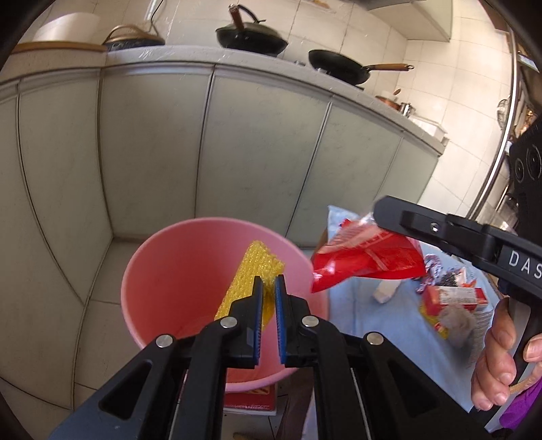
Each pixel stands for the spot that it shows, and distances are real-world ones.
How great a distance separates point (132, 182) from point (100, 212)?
6.95 inches

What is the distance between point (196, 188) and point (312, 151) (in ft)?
1.410

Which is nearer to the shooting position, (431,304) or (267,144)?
(431,304)

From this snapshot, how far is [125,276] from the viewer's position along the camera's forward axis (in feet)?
0.557

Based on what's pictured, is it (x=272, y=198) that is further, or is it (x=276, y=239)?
(x=272, y=198)

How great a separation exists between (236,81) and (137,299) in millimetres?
604

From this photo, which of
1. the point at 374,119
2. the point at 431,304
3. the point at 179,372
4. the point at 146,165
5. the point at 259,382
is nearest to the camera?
the point at 179,372

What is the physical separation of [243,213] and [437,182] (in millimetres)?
1048

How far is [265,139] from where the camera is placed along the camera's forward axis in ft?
2.098

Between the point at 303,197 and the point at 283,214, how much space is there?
11.0cm

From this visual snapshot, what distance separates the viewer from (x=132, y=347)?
0.455m

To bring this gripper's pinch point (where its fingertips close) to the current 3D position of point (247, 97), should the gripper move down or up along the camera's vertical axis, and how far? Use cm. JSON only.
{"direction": "up", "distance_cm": 43.5}

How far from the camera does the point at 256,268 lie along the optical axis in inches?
6.40

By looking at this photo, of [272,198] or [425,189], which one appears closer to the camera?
[272,198]

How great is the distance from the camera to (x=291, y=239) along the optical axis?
95.1cm

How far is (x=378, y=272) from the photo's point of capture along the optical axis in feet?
0.431

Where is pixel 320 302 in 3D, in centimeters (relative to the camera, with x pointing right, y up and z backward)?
(5.7, -7.9, -21.6)

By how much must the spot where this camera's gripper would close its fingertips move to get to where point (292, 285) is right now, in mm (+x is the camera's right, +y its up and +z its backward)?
(31, -40, -144)

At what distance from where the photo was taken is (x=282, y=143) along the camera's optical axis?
0.659m

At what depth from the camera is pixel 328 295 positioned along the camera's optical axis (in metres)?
0.235

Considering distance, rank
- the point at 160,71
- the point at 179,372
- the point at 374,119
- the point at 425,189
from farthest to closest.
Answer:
1. the point at 425,189
2. the point at 374,119
3. the point at 160,71
4. the point at 179,372

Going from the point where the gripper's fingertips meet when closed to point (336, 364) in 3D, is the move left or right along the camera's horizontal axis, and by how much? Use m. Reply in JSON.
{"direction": "right", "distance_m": 0.021}

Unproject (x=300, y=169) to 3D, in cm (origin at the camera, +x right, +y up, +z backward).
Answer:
(11.4, 22.4, -73.5)

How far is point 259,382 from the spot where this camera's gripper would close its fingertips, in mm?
85

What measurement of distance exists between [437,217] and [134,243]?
951 mm

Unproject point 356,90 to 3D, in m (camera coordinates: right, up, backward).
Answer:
(0.300, 0.482, -0.553)

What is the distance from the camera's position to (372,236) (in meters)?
0.135
